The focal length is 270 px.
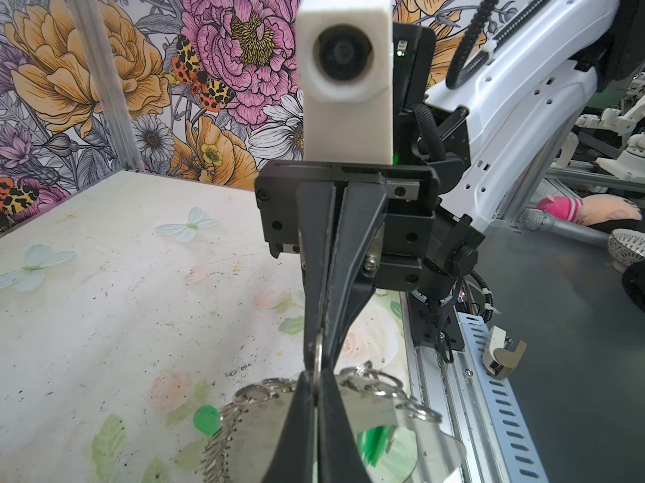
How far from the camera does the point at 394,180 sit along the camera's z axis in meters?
0.15

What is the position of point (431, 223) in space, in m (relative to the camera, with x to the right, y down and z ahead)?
(0.062, -0.010, 0.156)

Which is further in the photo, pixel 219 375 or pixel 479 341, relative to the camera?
pixel 479 341

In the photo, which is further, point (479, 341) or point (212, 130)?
point (212, 130)

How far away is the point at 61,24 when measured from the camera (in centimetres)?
53.7

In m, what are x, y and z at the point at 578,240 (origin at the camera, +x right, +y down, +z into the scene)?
(0.578, -0.004, 0.627)

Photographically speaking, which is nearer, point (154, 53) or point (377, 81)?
point (377, 81)

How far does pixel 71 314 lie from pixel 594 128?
1.41 m

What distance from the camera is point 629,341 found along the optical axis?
17.09 inches

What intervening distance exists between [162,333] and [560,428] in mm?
500

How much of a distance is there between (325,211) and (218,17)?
0.64m

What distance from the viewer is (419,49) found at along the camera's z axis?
0.18 m

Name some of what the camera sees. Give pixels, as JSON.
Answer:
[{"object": "grey band", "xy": [258, 427]}]

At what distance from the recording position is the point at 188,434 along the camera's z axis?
284 mm

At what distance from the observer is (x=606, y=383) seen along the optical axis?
1.237 ft

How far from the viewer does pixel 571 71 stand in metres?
0.28

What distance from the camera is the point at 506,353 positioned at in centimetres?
36.2

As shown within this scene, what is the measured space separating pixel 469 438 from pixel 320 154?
0.34m
